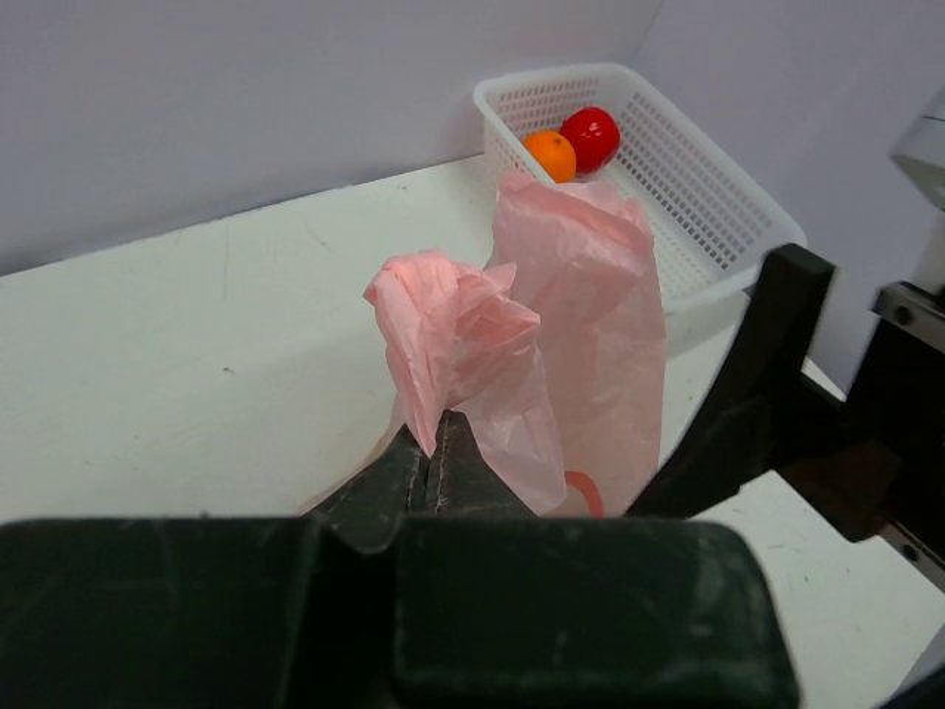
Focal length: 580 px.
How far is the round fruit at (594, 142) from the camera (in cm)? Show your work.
Physical size ≈ 7.3 cm
Edges: (580, 110), (605, 165)
Size in pixels = sqrt((605 - 580)^2 + (165 - 110)^2) = 60 px
Distance from the camera = focal length * physical size / size in pixels = 580 * 7.3 / 60 = 70.6 cm
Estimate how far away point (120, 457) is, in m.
0.445
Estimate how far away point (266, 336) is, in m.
0.532
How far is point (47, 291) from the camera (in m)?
0.504
